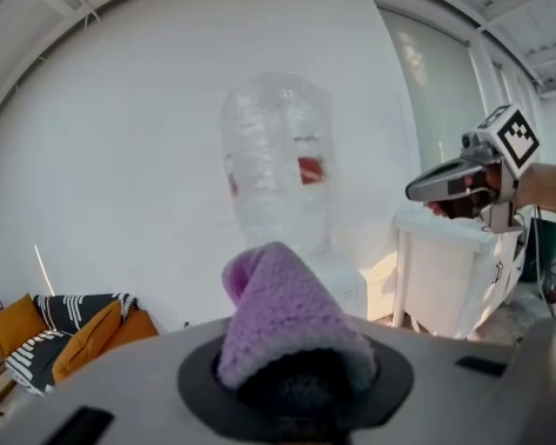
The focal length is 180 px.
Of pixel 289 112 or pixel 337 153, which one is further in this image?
pixel 337 153

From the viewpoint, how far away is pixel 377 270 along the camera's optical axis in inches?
37.26

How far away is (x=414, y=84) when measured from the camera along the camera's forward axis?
2.730 feet

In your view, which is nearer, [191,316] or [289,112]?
[289,112]

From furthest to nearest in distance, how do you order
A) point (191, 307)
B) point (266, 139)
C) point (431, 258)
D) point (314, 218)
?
point (191, 307)
point (431, 258)
point (314, 218)
point (266, 139)

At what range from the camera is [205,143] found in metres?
0.777

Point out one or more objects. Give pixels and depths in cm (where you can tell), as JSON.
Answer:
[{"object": "bottle", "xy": [278, 168], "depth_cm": 34.5}, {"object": "cloth", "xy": [289, 316]}]

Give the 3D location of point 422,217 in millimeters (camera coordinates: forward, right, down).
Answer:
(796, 792, -30)

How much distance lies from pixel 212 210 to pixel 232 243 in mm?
187

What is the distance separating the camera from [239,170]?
0.365 m

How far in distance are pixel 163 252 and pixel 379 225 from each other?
117.7cm

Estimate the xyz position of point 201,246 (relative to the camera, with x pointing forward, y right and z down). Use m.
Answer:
(0.862, -0.386, 0.121)

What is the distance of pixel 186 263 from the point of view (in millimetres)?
875

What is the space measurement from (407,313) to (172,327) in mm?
1621

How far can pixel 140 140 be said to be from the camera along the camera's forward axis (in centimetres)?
74.8

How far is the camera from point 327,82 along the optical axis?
0.744 meters

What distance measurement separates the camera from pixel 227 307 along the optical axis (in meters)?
0.934

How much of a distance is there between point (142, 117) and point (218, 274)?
91.5cm
